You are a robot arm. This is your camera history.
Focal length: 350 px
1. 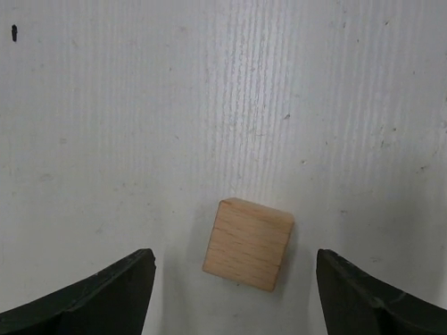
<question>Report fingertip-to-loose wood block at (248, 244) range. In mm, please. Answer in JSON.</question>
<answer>{"value_mm": 17}</answer>
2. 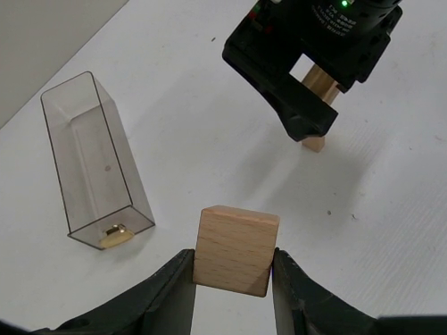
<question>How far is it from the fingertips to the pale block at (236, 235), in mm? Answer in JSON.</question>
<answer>{"value_mm": 21}</answer>
